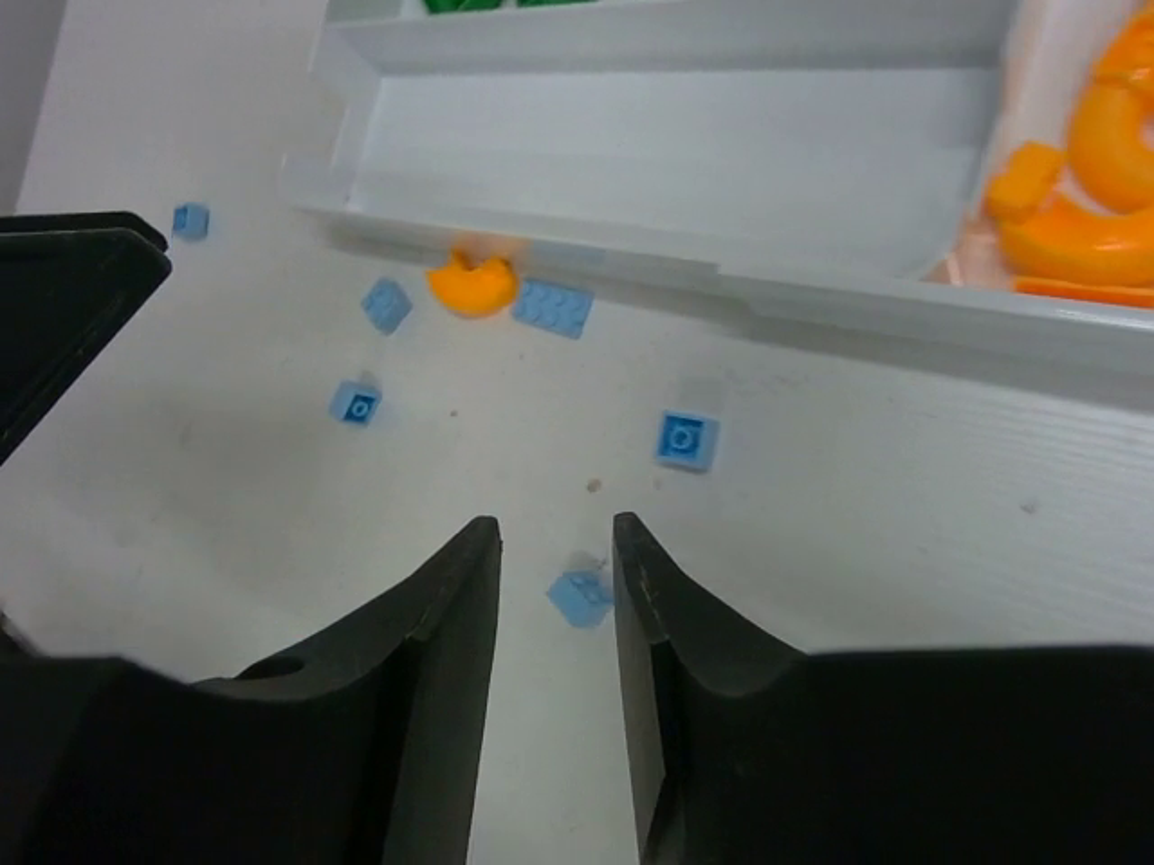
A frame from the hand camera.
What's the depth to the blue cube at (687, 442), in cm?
22 cm
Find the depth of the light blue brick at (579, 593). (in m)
0.23 m
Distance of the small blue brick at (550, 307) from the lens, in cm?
26 cm
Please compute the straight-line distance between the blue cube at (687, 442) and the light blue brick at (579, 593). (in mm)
59 mm
